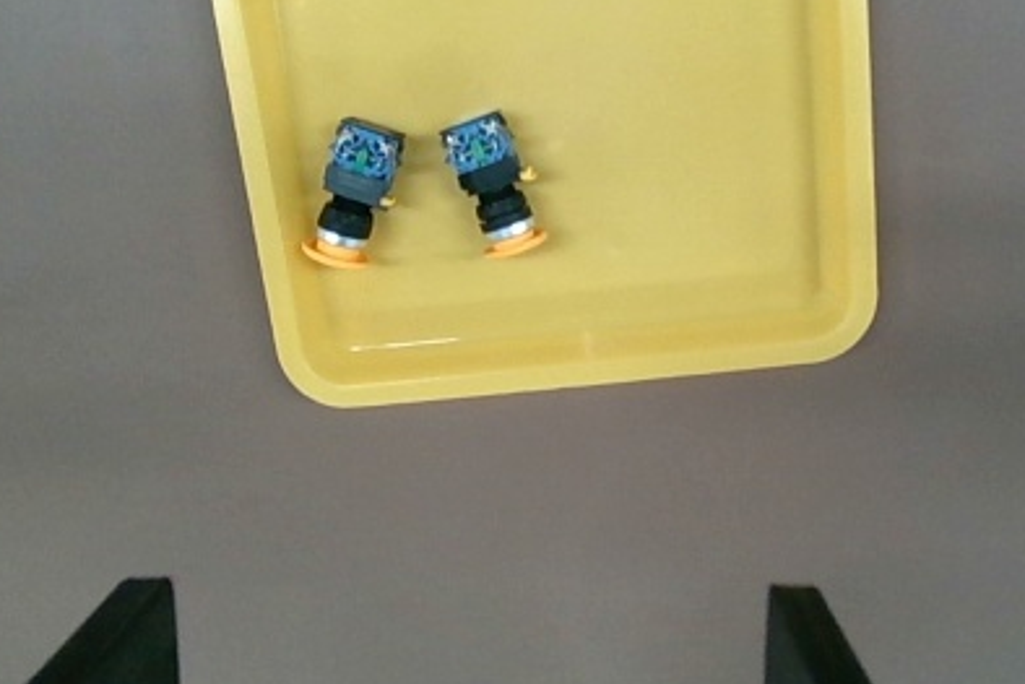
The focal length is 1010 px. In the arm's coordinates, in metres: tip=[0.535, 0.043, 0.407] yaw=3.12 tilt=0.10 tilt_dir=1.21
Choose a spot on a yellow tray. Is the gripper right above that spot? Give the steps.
Yellow tray: pixel (779, 344)
Where the gripper would land: (548, 194)
Offset right in the picture ~ 0.127 m
Offset up in the picture ~ -0.082 m
Picture right, in the arm's axes = (cos(yaw), sin(yaw)) = (cos(3.12), sin(3.12)) = (-1.000, 0.022)
Picture up, in the arm's axes = (-sin(yaw), cos(yaw)) = (-0.022, -1.000)
Move = offset right * picture right + offset up * picture up = 0.127 * (-1.000, 0.022) + (-0.082) * (-0.022, -1.000) = (-0.125, 0.085) m
New position = tip + move = (0.535, 0.043) + (-0.125, 0.085) = (0.410, 0.128) m
Length of the move = sqrt((-0.125)**2 + 0.085**2) = 0.151 m
Lined up (within 0.02 m)? 0.151 >= 0.02, so no
